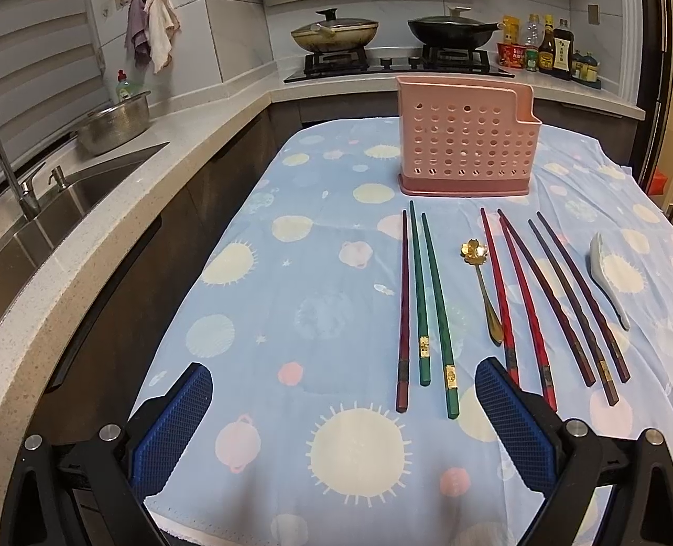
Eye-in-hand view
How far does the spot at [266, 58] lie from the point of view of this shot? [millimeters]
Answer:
1140
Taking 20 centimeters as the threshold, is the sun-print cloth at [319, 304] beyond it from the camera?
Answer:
Yes.
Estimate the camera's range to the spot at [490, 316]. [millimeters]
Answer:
245
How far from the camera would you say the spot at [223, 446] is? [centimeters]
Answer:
19.2
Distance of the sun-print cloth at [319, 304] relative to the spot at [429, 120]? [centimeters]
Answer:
23.9
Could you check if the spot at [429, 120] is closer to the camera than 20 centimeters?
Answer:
No.
